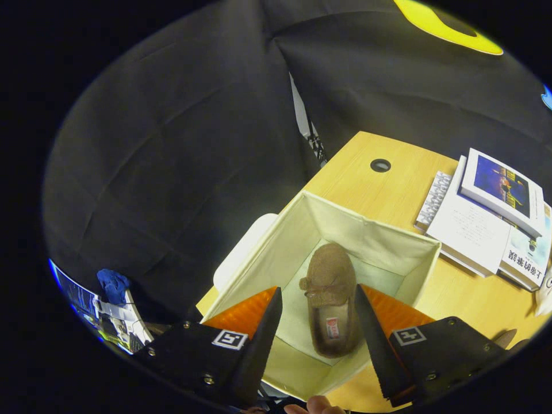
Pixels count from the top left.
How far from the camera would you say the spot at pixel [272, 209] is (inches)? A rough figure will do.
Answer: 41 inches.
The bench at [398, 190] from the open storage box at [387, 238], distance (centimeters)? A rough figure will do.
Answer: 26 centimeters.
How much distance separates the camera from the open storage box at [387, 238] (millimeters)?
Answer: 188 millimeters.
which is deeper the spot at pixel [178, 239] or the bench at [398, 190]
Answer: The spot at pixel [178, 239].
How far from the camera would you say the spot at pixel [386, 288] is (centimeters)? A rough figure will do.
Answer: 26 centimeters.
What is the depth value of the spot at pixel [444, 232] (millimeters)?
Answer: 211 millimeters.
